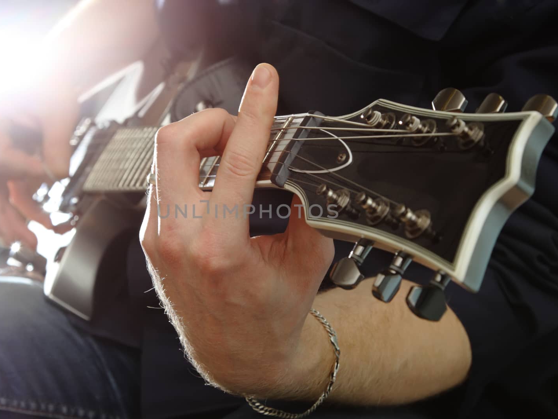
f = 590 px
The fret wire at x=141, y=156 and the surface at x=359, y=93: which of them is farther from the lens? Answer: the fret wire at x=141, y=156
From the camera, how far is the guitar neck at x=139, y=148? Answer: approx. 19.2 inches
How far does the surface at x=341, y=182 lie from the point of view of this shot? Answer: approx. 11.0 inches
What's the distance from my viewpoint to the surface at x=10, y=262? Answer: approx. 24.7 inches
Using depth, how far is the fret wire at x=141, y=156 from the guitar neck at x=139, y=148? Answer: approx. 0.6 inches
